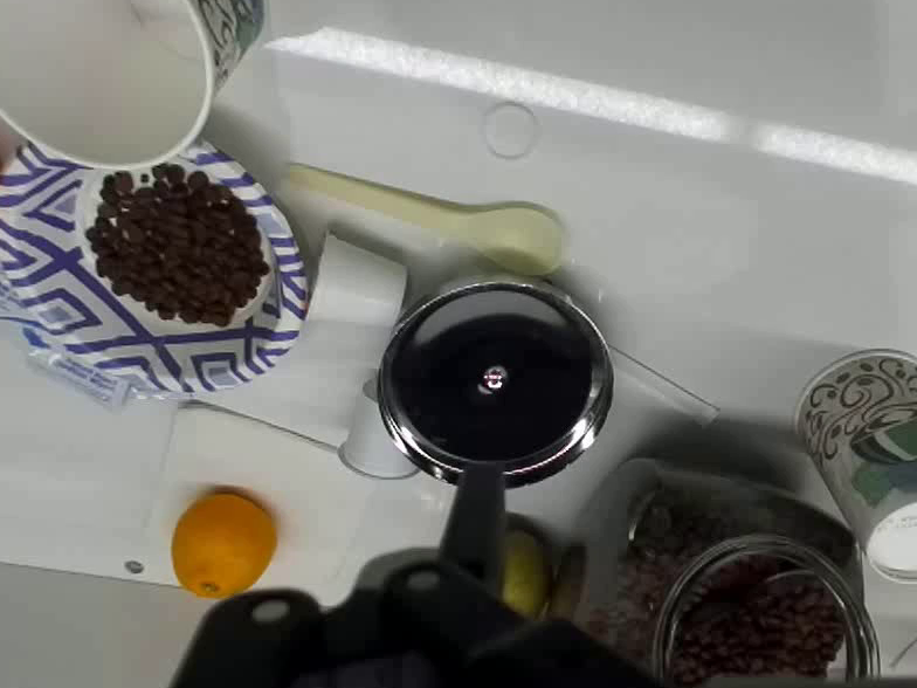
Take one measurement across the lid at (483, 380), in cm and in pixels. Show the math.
True size ~ 12.7 cm
Edges: (380, 375), (610, 387)
Apparent size = sqrt((610 - 380)**2 + (387 - 375)**2) = 230 px
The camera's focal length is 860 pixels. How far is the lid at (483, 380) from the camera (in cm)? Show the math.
Depth = focal length * true size / apparent size = 860 * 12.7 / 230 = 47.5 cm
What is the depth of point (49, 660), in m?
0.55
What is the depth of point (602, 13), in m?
0.40
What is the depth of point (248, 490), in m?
0.56
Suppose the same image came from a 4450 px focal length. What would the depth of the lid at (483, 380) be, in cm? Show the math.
Depth = focal length * true size / apparent size = 4450 * 12.7 / 230 = 245.7 cm
